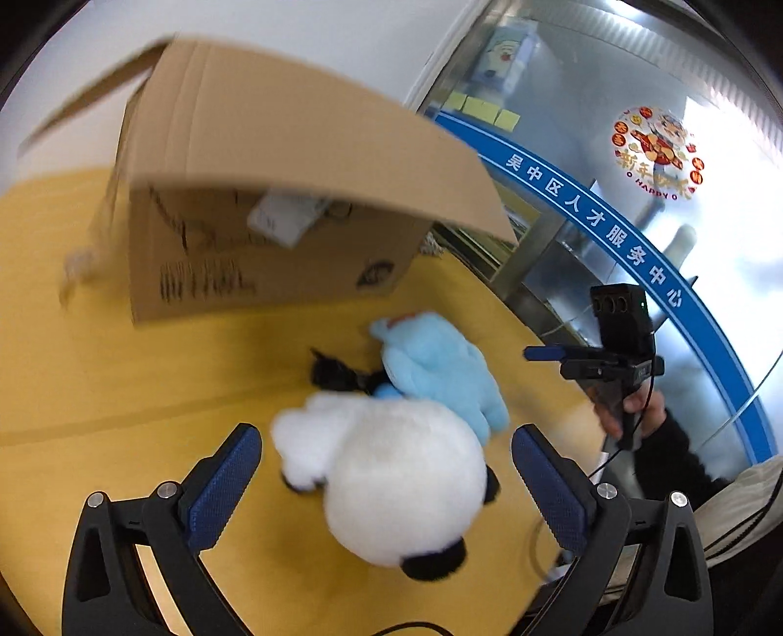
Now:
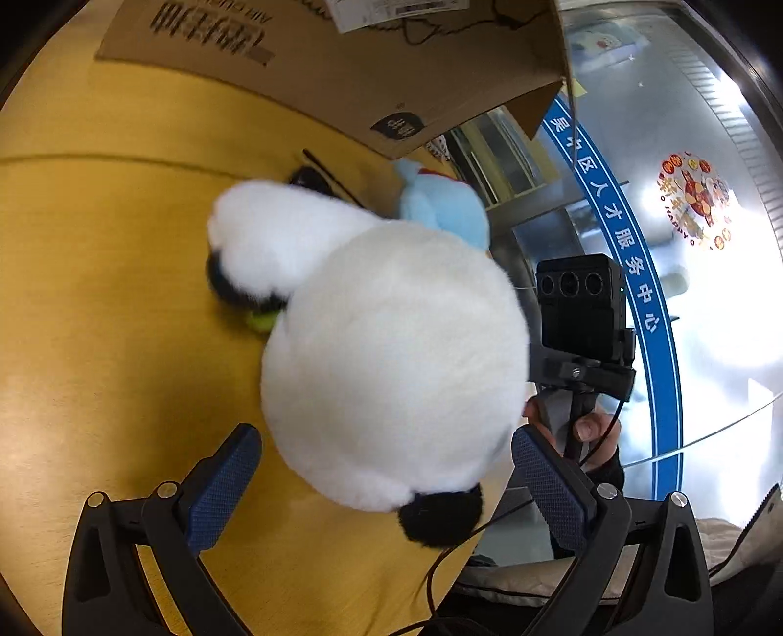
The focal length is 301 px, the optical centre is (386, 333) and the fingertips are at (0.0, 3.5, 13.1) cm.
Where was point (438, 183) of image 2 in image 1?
[406, 328]
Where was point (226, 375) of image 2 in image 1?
[312, 521]
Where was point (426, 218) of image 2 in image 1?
[402, 366]
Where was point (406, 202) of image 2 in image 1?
[385, 358]
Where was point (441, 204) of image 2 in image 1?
[412, 346]
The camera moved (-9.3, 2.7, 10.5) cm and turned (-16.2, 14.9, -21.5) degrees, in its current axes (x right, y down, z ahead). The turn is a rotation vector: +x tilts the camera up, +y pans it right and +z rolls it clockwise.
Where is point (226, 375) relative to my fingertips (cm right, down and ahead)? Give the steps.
Match in image 1: (312, 521)
Lens distortion: too large to triangulate
Depth ≈ 15.2 cm
Right of the camera ≈ -9.0 cm
Down from the camera ≈ 2.4 cm
Offset = (right, down, depth) − fingertips = (-9.0, 2.4, 15.2) − (0.0, 3.5, 13.1) = (-9.0, -1.1, 2.1) cm
Between the fingers? no
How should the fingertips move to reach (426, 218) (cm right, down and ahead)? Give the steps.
Match in image 1: (402, 366)
Lens distortion: small
Without the rotation = (402, 366) rotated by (16.2, -14.9, 21.5) degrees = (327, 270)
Shift in x = 327 − 426 = -99 px
Pixels from centre = 327 − 386 = -59 px
Depth = (focal length × move right − pixels from centre × move ahead) ÷ shift = (301 × (-9.3) − (-59) × 10.5) ÷ (-99) = (-2799.3 − (-619.5)) ÷ (-99) = -2179.8 ÷ (-99) = 22.0 cm
Right of the camera ≈ 3.0 cm
Down from the camera ≈ -8.9 cm
Offset = (right, down, depth) − fingertips = (3.0, -8.9, 22.0) − (0.0, 3.5, 13.1) = (3.0, -12.4, 8.9) cm
Between the fingers? no
